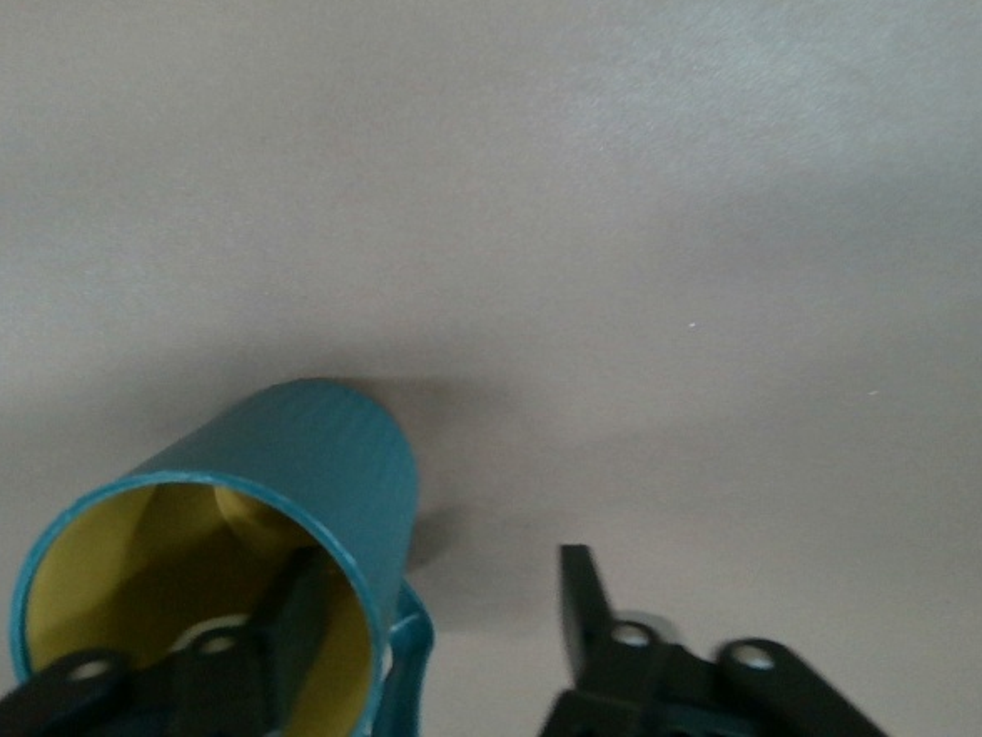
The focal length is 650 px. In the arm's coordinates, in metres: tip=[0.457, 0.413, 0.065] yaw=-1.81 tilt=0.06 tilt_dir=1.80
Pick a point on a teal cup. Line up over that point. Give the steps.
Teal cup: at (176, 545)
Where the gripper would land: (461, 477)
Offset right in the image: about -0.083 m
Offset up in the image: about -0.005 m
Image right, in the arm's axes = (cos(yaw), sin(yaw)) = (cos(-1.81), sin(-1.81)) = (-0.237, -0.972)
Image up, in the arm's axes = (-sin(yaw), cos(yaw)) = (0.972, -0.237)
Move = offset right * image right + offset up * image up = -0.083 * (-0.237, -0.972) + (-0.005) * (0.972, -0.237) = (0.015, 0.082) m
Target = tip + move = (0.457, 0.413) + (0.015, 0.082) = (0.472, 0.495) m
Length of the move = sqrt(0.015^2 + 0.082^2) = 0.083 m
Lined up before moving (within 0.02 m)? 0.083 >= 0.02, so no
